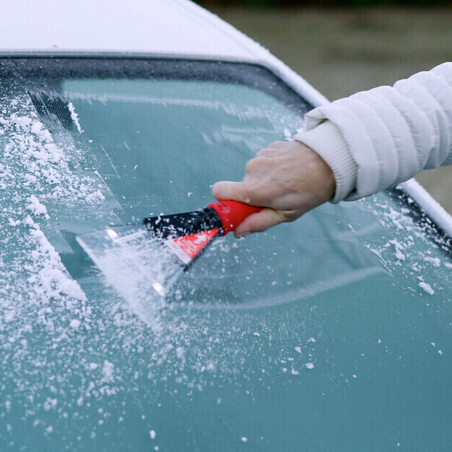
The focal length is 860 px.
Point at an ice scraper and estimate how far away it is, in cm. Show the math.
Location: (160, 245)
Endpoints: (99, 268), (261, 207)
Apparent size = √((261 - 99)² + (268 - 207)²) = 173 px
Actual size ≈ 16.4 cm
Distance from the camera = focal length · actual size / apparent size = 860 · 16.4 / 173 = 81.5 cm
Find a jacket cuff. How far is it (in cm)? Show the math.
Location: (333, 156)
Endpoints: (316, 126), (352, 192)
Apparent size = √((352 - 316)² + (192 - 126)²) = 75 px
Actual size ≈ 7.1 cm
Distance from the camera = focal length · actual size / apparent size = 860 · 7.1 / 75 = 81.4 cm
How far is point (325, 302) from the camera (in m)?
0.838
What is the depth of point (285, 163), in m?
0.827
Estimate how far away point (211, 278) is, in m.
0.815
